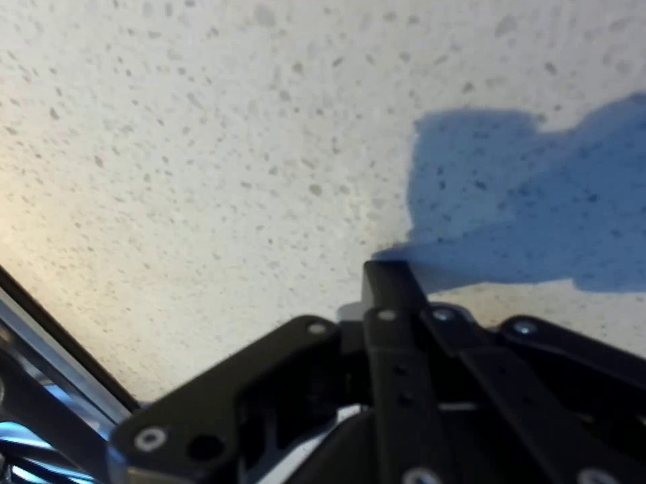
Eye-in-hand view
### Which has the larger distance to the camera, pixel (406, 198) or pixel (232, 429)?
Pixel (406, 198)

### I'd like to know which is nearer the camera: pixel (130, 183) or pixel (450, 180).
Pixel (450, 180)

### Give the depth of pixel (225, 118) relative to the camera.
Approximately 14.2 cm

